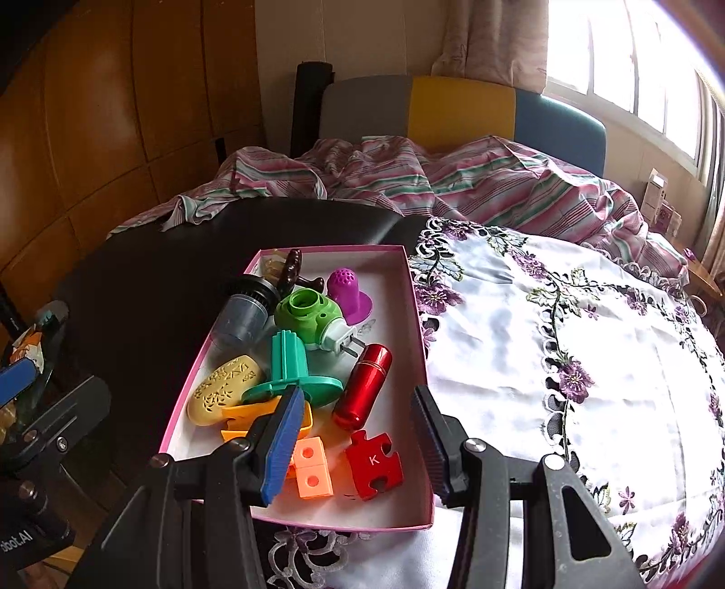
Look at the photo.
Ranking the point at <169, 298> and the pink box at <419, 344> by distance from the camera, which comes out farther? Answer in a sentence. I think the point at <169, 298>.
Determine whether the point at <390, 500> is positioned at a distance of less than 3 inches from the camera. No.
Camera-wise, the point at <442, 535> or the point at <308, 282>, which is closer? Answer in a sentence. The point at <442, 535> is in front.
